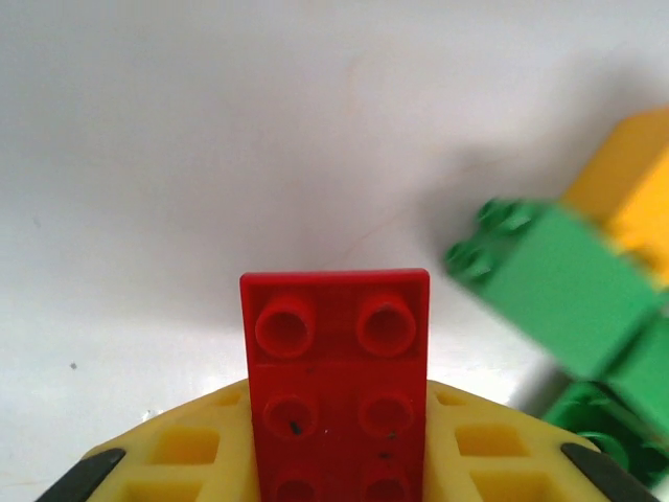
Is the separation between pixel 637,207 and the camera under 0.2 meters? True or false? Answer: true
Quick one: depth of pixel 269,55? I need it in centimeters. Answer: about 12.4 centimeters
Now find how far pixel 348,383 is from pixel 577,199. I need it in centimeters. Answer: about 9.8 centimeters
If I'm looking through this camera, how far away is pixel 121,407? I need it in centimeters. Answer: about 13.8 centimeters
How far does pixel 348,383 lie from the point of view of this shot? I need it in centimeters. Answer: about 6.7 centimeters
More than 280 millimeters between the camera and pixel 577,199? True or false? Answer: false
